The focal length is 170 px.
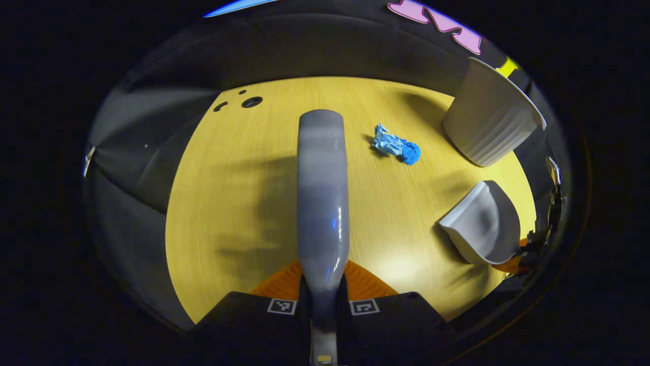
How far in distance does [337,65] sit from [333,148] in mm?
422

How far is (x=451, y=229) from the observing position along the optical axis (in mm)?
177

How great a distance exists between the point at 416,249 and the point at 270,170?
0.26m

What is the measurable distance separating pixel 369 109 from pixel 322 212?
0.33m

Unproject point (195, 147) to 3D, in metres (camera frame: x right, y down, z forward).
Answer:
(-0.282, -0.097, 0.264)

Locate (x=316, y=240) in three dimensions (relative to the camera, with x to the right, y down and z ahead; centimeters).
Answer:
(-0.5, 4.1, 10.2)

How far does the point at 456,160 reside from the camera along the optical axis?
0.894ft

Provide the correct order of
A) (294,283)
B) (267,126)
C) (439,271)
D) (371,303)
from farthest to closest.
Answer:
1. (267,126)
2. (439,271)
3. (294,283)
4. (371,303)

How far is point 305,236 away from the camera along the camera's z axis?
10.5 centimetres

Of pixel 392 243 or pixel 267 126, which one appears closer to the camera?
pixel 392 243

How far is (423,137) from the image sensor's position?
0.963 feet

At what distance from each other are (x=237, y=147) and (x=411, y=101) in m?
0.47

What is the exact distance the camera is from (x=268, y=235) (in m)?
0.20

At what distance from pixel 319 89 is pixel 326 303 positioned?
0.47 metres

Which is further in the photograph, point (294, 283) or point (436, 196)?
point (436, 196)

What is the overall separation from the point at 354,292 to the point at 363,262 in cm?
11.8

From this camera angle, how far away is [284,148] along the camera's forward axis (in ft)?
0.85

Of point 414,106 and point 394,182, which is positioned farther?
point 414,106

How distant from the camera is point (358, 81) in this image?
39.2 centimetres

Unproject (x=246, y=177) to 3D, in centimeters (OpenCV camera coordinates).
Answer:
(-12.2, -1.6, 23.3)

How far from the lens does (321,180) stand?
11.3cm

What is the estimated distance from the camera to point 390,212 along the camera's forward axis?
220 millimetres

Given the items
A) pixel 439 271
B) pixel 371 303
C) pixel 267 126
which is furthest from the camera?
pixel 267 126
